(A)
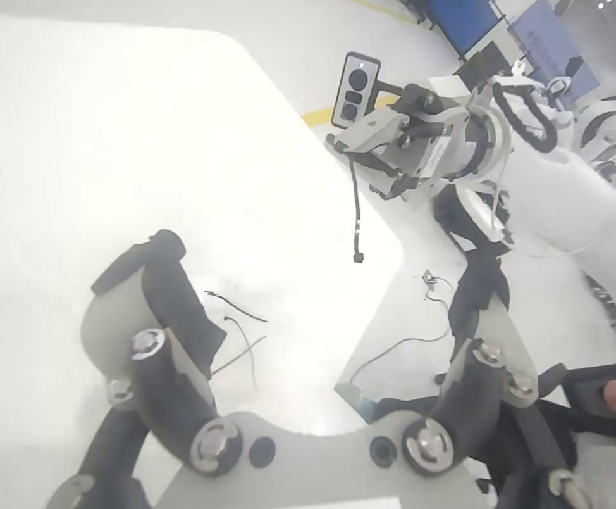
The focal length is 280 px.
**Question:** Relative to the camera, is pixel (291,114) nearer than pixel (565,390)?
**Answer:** yes

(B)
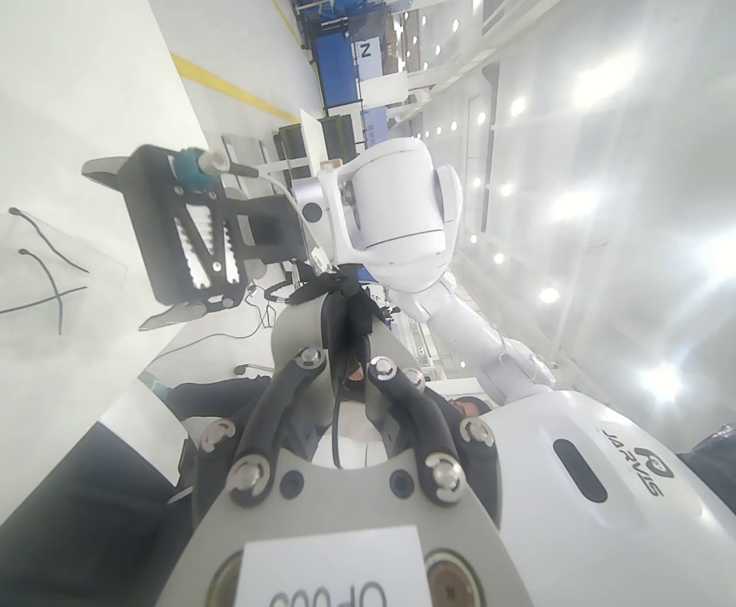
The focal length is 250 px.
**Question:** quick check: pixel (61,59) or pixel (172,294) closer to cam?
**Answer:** pixel (172,294)

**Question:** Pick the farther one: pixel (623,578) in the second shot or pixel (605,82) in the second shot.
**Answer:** pixel (605,82) in the second shot

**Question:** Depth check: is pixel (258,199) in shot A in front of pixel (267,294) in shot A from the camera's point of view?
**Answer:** no

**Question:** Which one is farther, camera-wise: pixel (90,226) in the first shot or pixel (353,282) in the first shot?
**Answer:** pixel (353,282) in the first shot

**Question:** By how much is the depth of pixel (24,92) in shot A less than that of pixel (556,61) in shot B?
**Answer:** 125.2 inches

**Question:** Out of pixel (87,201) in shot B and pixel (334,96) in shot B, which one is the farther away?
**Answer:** pixel (334,96) in shot B

